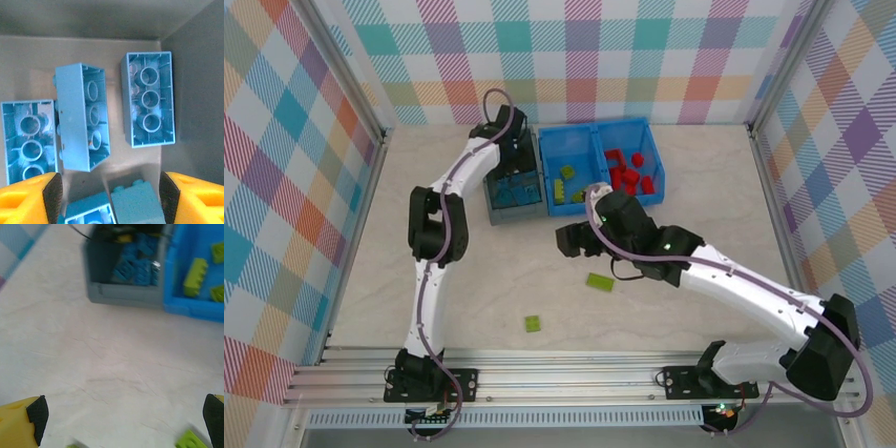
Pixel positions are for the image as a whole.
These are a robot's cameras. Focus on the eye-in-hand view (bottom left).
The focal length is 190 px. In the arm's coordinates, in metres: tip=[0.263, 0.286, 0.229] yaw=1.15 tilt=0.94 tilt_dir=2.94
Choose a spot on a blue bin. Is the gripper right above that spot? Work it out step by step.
Blue bin: pixel (219, 311)
Spot straight below the gripper: (165, 417)
Offset right in the picture ≈ 0.096 m
Offset up in the picture ≈ 0.137 m
Picture right, in the arm's axes = (cos(yaw), sin(yaw)) = (cos(1.15), sin(1.15)) = (0.408, 0.913)
Picture up, in the arm's axes = (-sin(yaw), cos(yaw)) = (-0.913, 0.408)
Move = offset right · picture right + offset up · picture up = 0.096 · (0.408, 0.913) + 0.137 · (-0.913, 0.408) = (-0.086, 0.144) m
Target = tip + move = (0.263, 0.286) + (-0.086, 0.144) = (0.177, 0.430) m
Distance to move = √((-0.086)² + 0.144²) = 0.168 m
Lined up (within 0.02 m)? 0.168 ≥ 0.02, so no
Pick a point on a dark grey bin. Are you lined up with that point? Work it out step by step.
Dark grey bin: pixel (124, 296)
Spot straight below the gripper: (165, 417)
Offset right in the picture ≈ -0.045 m
Offset up in the picture ≈ 0.199 m
Picture right, in the arm's axes = (cos(yaw), sin(yaw)) = (cos(1.15), sin(1.15)) = (0.408, 0.913)
Picture up, in the arm's axes = (-sin(yaw), cos(yaw)) = (-0.913, 0.408)
Move = offset right · picture right + offset up · picture up = -0.045 · (0.408, 0.913) + 0.199 · (-0.913, 0.408) = (-0.200, 0.040) m
Target = tip + move = (0.263, 0.286) + (-0.200, 0.040) = (0.063, 0.326) m
Distance to move = √((-0.200)² + 0.040²) = 0.204 m
Lined up (within 0.02 m)? 0.204 ≥ 0.02, so no
